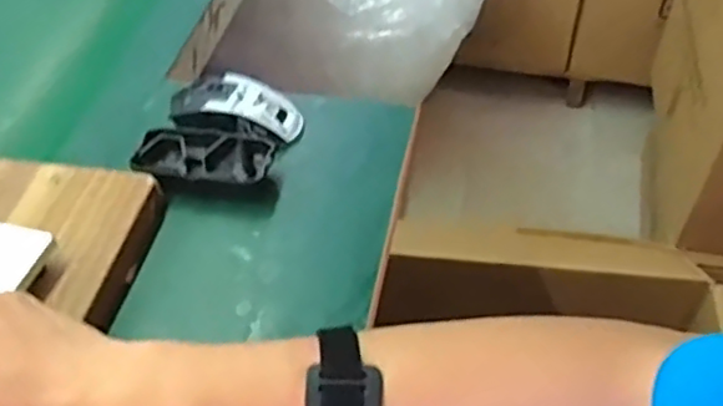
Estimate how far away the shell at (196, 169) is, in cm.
60.3
